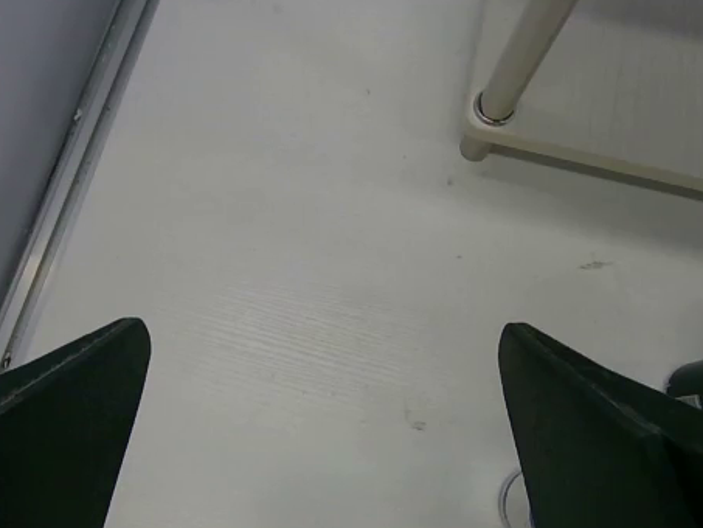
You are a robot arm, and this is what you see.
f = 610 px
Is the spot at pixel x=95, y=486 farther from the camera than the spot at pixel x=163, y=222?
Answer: Nope.
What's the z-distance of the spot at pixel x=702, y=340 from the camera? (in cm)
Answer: 45.6
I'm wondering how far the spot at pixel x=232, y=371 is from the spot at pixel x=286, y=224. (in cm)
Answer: 11.8
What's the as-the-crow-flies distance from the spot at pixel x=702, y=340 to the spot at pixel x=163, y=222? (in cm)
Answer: 41.8
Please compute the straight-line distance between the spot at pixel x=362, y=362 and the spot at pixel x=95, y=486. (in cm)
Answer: 32.7
